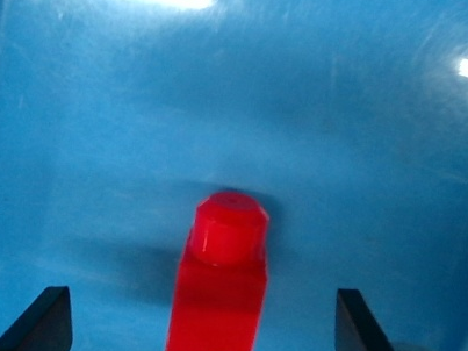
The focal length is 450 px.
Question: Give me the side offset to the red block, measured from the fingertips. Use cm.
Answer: right by 0.7

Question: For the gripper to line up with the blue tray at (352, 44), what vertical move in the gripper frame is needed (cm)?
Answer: up by 9.8

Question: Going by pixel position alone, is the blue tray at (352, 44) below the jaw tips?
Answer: no

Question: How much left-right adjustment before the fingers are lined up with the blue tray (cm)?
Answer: right by 5.4

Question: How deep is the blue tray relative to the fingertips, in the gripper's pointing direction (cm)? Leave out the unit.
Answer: 0.7

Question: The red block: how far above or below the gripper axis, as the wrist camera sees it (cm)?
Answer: up by 1.6

